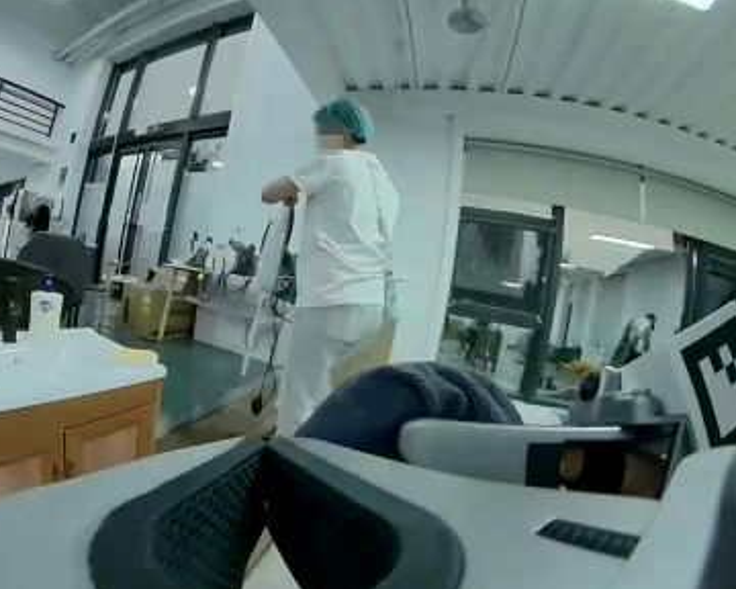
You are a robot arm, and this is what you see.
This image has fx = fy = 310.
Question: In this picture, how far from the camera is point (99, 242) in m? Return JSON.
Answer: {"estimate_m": 3.66}

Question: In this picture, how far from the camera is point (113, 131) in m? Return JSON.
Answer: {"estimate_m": 3.78}

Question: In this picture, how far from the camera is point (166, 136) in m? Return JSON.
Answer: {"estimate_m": 3.51}

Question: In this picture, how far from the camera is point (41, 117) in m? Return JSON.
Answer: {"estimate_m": 3.16}

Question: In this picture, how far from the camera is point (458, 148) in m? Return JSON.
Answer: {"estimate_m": 2.72}

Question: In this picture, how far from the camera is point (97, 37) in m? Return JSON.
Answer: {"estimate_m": 3.14}

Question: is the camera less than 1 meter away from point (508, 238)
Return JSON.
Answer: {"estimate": false}

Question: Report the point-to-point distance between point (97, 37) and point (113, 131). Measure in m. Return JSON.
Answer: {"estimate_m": 2.05}

